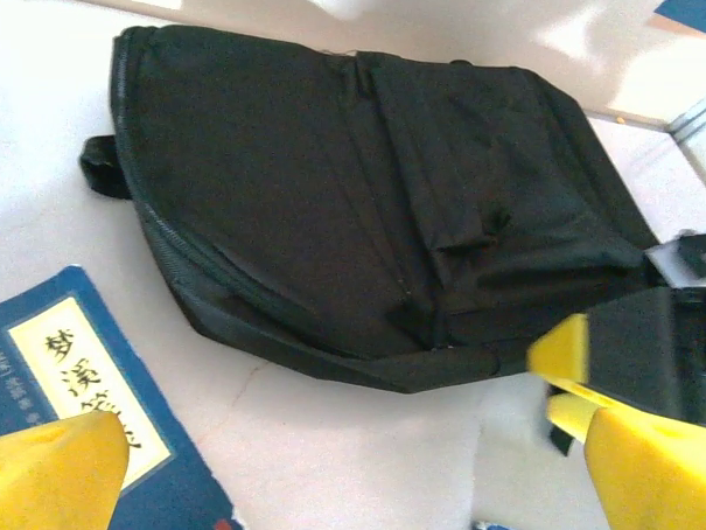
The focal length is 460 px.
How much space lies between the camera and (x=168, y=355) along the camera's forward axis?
0.253 meters

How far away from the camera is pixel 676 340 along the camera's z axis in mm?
195

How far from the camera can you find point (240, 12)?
419 mm

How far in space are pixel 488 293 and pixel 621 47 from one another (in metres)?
0.466

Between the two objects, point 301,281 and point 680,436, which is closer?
point 680,436

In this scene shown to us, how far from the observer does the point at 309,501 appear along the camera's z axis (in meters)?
0.246

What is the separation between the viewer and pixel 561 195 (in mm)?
369

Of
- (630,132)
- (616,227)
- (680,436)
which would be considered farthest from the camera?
(630,132)

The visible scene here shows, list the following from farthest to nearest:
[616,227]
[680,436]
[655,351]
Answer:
[616,227]
[655,351]
[680,436]

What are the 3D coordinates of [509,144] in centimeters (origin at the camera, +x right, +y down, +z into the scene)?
(12.6, -9.7, 37.1)

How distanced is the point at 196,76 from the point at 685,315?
0.296 m

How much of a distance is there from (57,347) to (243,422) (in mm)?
100

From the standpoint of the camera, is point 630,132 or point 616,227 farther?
point 630,132

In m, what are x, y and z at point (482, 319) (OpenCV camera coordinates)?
(0.087, 0.037, 0.311)

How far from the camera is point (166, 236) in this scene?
225 millimetres

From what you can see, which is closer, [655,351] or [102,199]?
[655,351]

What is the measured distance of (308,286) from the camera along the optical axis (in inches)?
10.00

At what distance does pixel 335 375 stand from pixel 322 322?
30 millimetres

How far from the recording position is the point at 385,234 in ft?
0.987

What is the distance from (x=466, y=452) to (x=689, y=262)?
0.573 ft

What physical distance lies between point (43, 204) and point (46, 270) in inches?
1.74

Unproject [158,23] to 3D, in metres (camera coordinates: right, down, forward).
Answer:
(-0.168, -0.207, 0.388)

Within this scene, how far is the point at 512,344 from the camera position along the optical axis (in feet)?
0.966
